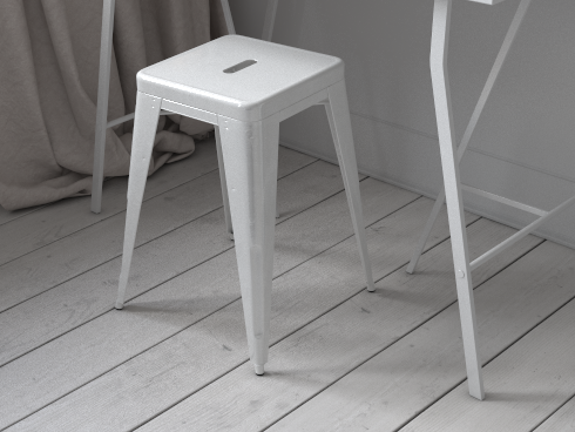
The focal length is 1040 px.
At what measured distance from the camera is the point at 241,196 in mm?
1914

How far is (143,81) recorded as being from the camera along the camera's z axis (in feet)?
6.51

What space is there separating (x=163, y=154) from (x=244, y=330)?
0.89 m

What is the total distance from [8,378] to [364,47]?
4.14ft

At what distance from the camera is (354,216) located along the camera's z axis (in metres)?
2.17

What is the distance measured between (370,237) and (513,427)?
2.42 ft

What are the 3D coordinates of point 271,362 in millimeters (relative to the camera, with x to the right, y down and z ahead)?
(-31, 290, 2059)

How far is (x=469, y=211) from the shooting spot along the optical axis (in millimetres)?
2632

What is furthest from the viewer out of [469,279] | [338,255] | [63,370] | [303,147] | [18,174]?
[303,147]

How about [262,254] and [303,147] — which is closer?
[262,254]

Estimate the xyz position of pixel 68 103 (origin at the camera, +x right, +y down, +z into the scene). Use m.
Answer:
(-0.56, -0.29, 2.63)

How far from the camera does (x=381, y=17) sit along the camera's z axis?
263cm

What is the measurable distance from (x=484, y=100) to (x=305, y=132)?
0.92 metres

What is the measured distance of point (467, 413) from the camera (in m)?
1.92

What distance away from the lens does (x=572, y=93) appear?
235 cm

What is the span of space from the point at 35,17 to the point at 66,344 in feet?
2.86

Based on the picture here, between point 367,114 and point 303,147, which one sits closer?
point 367,114

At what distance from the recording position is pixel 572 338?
2141 mm

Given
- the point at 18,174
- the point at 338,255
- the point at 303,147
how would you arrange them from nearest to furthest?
the point at 338,255 < the point at 18,174 < the point at 303,147

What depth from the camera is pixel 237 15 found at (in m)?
2.97

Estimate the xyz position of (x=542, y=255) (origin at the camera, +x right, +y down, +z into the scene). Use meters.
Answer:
(0.58, 0.09, 2.44)

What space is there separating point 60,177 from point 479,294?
1.12 metres

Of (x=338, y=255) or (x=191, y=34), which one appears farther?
(x=191, y=34)
